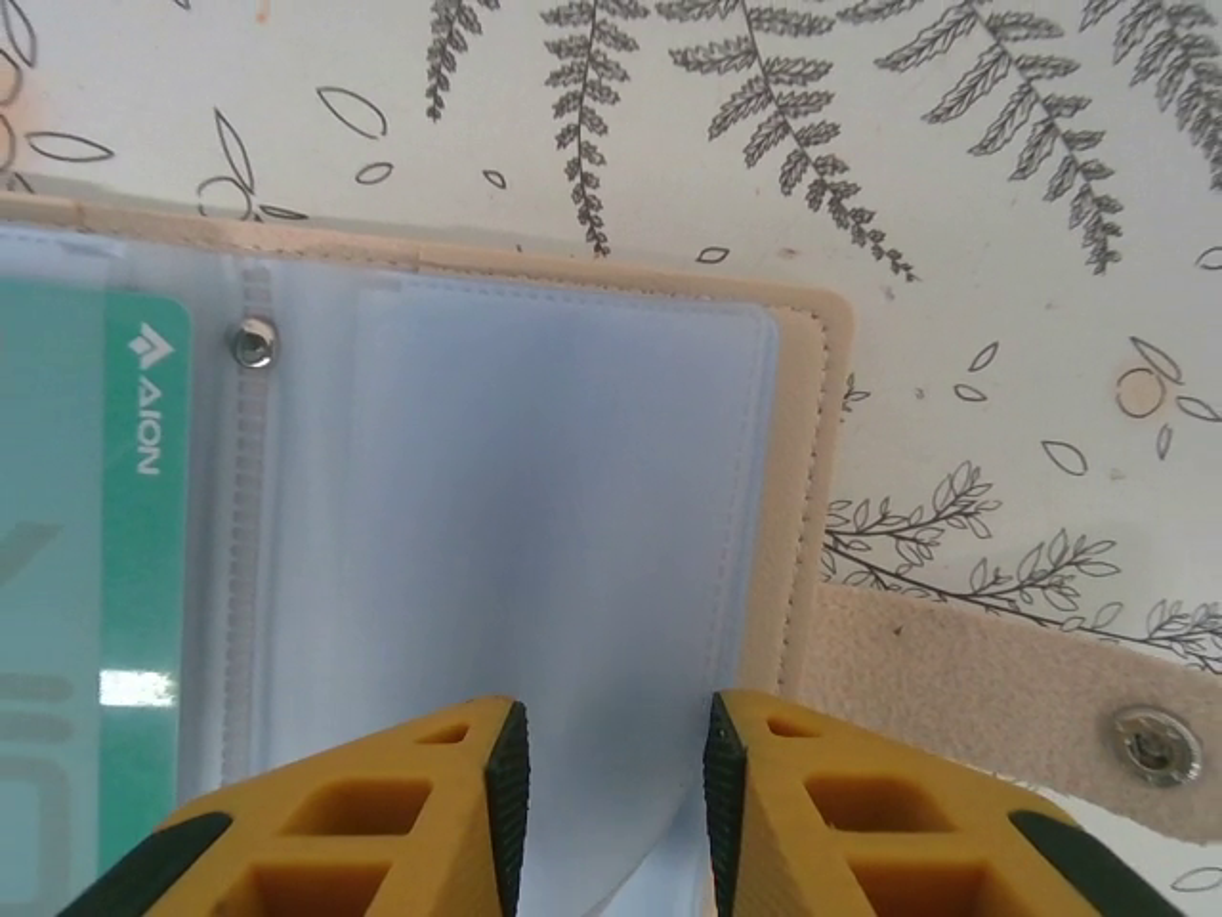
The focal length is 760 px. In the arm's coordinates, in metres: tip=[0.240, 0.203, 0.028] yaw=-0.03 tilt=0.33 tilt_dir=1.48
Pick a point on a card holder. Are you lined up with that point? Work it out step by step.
Card holder: pixel (554, 514)
Where the gripper would land: (615, 695)
Offset right in the picture ~ -0.008 m
Offset up in the picture ~ 0.026 m
Picture right, in the arm's axes = (cos(yaw), sin(yaw)) = (cos(-0.03), sin(-0.03)) = (1.000, -0.030)
Picture up, in the arm's axes = (-sin(yaw), cos(yaw)) = (0.030, 1.000)
Move = offset right * picture right + offset up * picture up = -0.008 * (1.000, -0.030) + 0.026 * (0.030, 1.000) = (-0.007, 0.026) m
Target = tip + move = (0.240, 0.203) + (-0.007, 0.026) = (0.233, 0.229) m
Distance to move = sqrt((-0.007)**2 + 0.026**2) = 0.027 m
Lined up (within 0.02 m)? 0.027 >= 0.02, so no
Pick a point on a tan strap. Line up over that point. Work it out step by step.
Tan strap: pixel (993, 700)
Where the gripper would land: (615, 695)
Offset right in the picture ~ 0.054 m
Offset up in the picture ~ -0.003 m
Picture right, in the arm's axes = (cos(yaw), sin(yaw)) = (cos(-0.03), sin(-0.03)) = (1.000, -0.030)
Picture up, in the arm's axes = (-sin(yaw), cos(yaw)) = (0.030, 1.000)
Move = offset right * picture right + offset up * picture up = 0.054 * (1.000, -0.030) + (-0.003) * (0.030, 1.000) = (0.054, -0.005) m
Target = tip + move = (0.240, 0.203) + (0.054, -0.005) = (0.294, 0.198) m
Distance to move = sqrt(0.054**2 + (-0.005)**2) = 0.054 m
Lined up before the move (within 0.02 m)? 0.054 >= 0.02, so no
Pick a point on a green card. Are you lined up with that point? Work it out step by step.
Green card: pixel (142, 514)
Where the gripper would land: (615, 695)
Offset right in the picture ~ -0.063 m
Offset up in the picture ~ 0.026 m
Picture right, in the arm's axes = (cos(yaw), sin(yaw)) = (cos(-0.03), sin(-0.03)) = (1.000, -0.030)
Picture up, in the arm's axes = (-sin(yaw), cos(yaw)) = (0.030, 1.000)
Move = offset right * picture right + offset up * picture up = -0.063 * (1.000, -0.030) + 0.026 * (0.030, 1.000) = (-0.062, 0.028) m
Target = tip + move = (0.240, 0.203) + (-0.062, 0.028) = (0.178, 0.231) m
Distance to move = sqrt((-0.062)**2 + 0.028**2) = 0.068 m
Lined up (within 0.02 m)? 0.068 >= 0.02, so no
